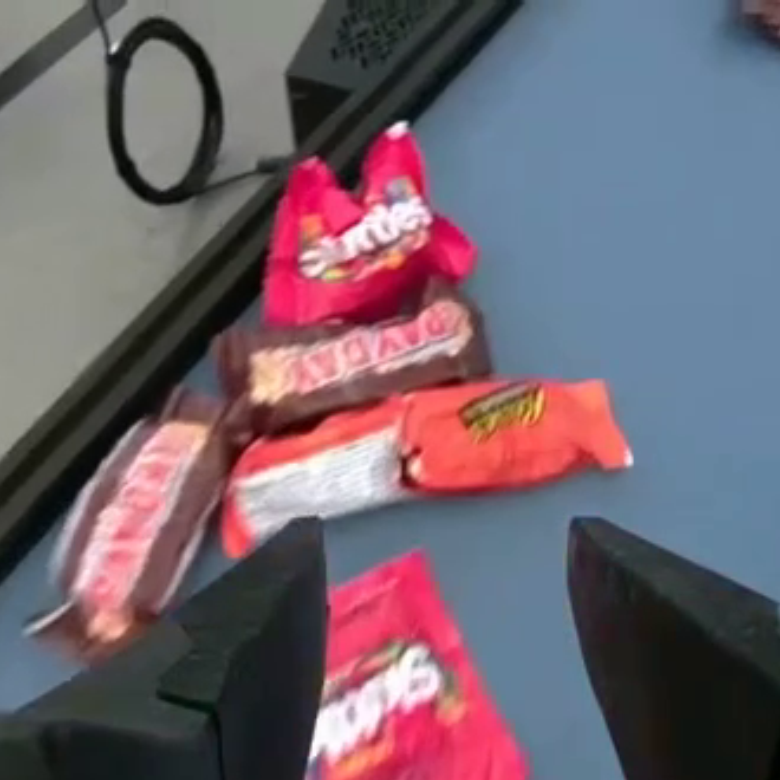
1. If the red candy @ (x=355, y=249) were turned to face the orange-wrapped candy @ (x=497, y=436), would it be facing to the left or right in the photo?
right
2. Suppose the robot picks up the red candy @ (x=355, y=249), then the orange-wrapped candy @ (x=497, y=436). Which way does its hand move between the picks, left or right?
right
